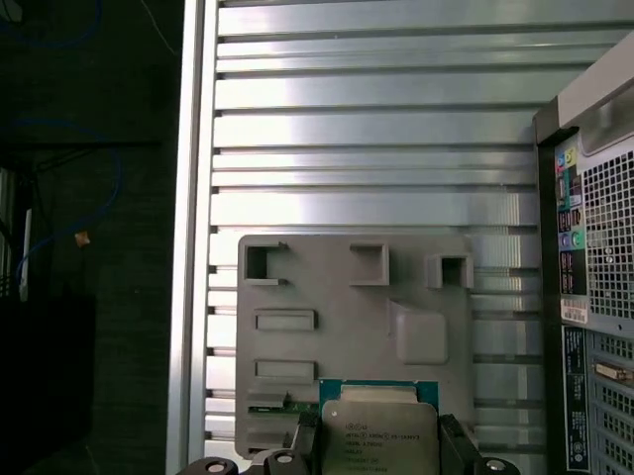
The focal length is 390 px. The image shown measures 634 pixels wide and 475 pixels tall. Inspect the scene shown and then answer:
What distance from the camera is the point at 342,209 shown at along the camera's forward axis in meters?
0.379

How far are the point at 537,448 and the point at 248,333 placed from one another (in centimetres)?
28.2

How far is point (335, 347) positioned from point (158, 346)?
1012mm

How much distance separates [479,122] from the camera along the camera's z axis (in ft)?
1.227

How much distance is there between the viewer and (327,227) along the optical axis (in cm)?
37.9

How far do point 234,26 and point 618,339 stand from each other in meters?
0.447

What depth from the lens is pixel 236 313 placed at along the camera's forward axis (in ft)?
1.224

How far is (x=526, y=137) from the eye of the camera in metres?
0.369

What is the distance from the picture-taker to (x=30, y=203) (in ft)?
3.884

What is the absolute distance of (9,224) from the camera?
3.739 ft

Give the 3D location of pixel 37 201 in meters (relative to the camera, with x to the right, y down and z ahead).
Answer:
(-0.874, -0.129, 1.207)

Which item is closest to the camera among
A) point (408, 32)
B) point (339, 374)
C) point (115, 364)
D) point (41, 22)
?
point (339, 374)

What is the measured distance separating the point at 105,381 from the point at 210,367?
3.441 feet

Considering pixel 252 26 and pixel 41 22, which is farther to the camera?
pixel 41 22

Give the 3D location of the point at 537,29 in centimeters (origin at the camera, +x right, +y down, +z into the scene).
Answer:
(21.4, -20.8, 37.7)

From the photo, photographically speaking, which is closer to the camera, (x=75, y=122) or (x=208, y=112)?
(x=208, y=112)

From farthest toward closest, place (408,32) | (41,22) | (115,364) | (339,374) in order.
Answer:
(41,22), (115,364), (408,32), (339,374)

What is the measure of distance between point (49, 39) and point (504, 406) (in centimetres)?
168.7

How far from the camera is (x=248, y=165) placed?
0.391 metres

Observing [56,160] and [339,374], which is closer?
[339,374]

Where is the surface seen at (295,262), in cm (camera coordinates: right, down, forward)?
(-2.1, 1.9, 37.2)

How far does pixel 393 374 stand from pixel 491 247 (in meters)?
0.149

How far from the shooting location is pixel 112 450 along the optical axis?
3.897ft
